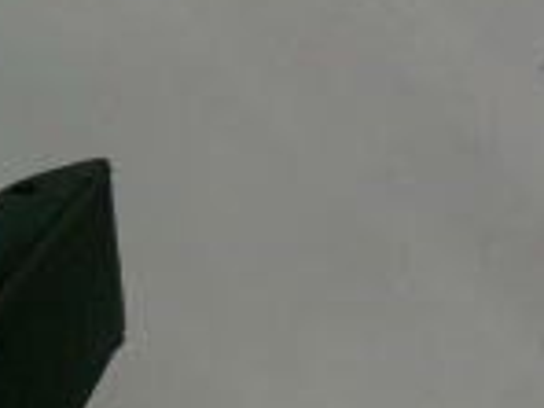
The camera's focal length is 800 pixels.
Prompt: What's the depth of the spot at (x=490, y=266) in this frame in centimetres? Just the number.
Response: 24.1

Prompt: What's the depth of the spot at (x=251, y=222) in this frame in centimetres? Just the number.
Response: 24.7

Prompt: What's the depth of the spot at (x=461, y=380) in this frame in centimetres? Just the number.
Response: 24.5

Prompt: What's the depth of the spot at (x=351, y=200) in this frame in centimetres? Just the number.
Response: 24.4

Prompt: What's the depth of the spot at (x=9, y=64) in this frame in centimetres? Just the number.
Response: 25.1

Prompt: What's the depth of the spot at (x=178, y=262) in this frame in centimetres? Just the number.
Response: 25.1

